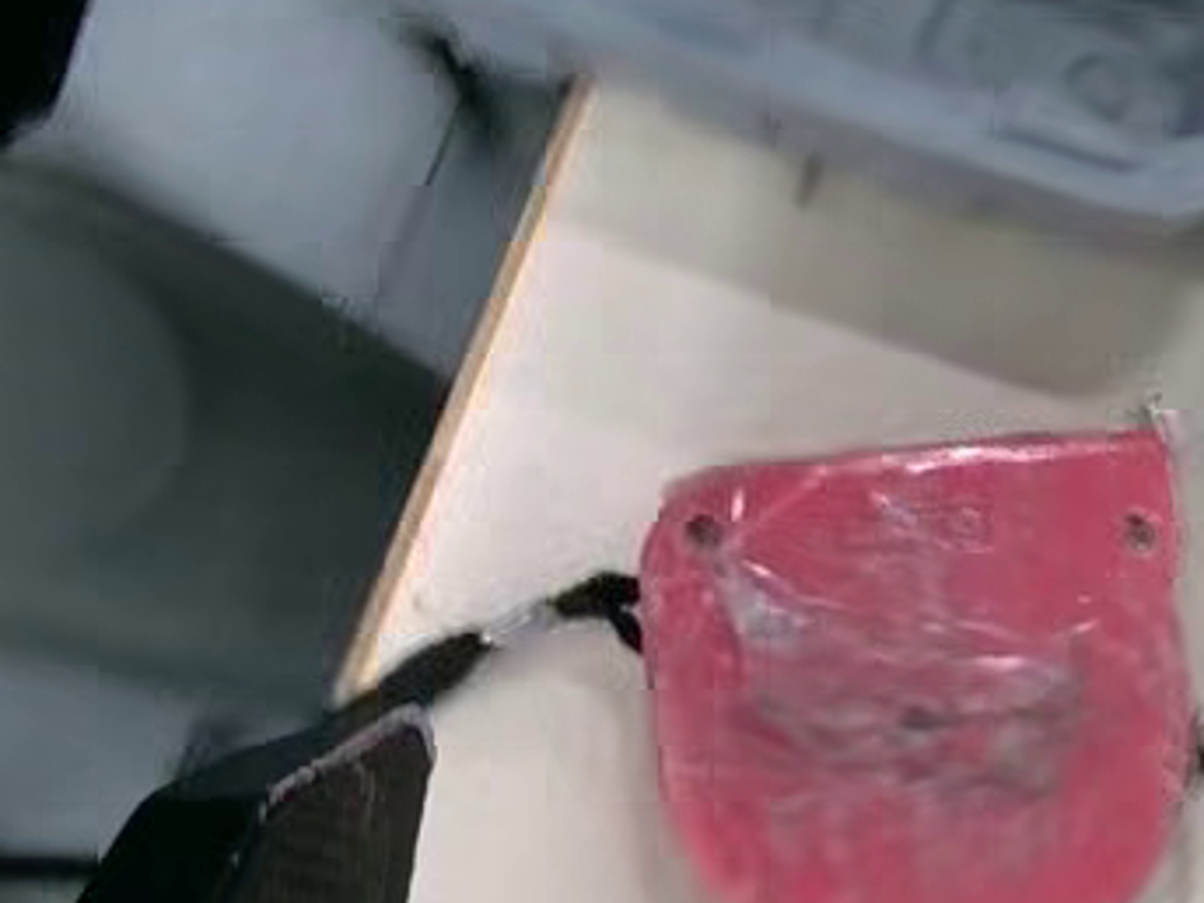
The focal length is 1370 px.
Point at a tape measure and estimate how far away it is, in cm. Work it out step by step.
Position in the image: (918, 691)
Edges: (657, 739), (1190, 689)
Apparent size = √((1190 - 657)² + (739 - 689)²) = 535 px
Physical size ≈ 5.6 cm
Distance = focal length × physical size / apparent size = 1370 × 5.6 / 535 = 14.3 cm
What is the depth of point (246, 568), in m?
0.260
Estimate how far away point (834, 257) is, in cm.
15.6
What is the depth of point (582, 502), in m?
0.154
